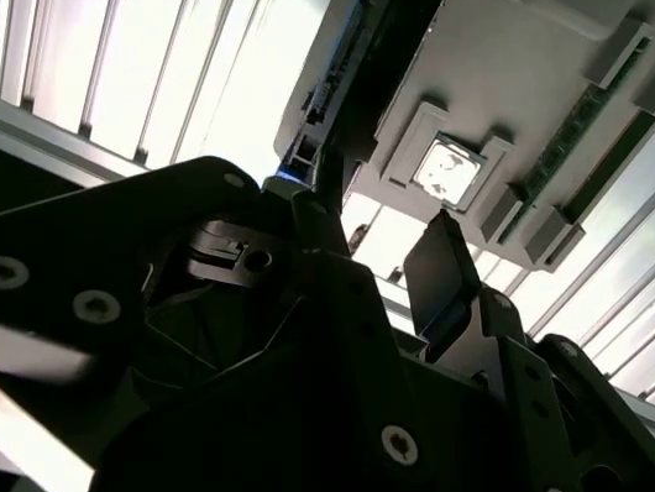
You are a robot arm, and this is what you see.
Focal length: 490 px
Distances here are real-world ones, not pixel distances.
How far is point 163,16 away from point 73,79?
Point 73,79 lies at a distance from point 163,16 of about 7.6cm.
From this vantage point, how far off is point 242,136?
Relative to the camera, point 242,136 sits at a depth of 32.3cm.
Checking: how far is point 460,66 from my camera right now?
Point 460,66 is at a depth of 28.0cm.
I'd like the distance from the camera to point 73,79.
The depth at point 73,79 is 31.4cm.
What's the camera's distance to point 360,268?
The camera is separated from point 360,268 by 9.8cm.
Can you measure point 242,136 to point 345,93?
In the real scene, point 242,136 and point 345,93 are separated by 18.5cm, point to point.
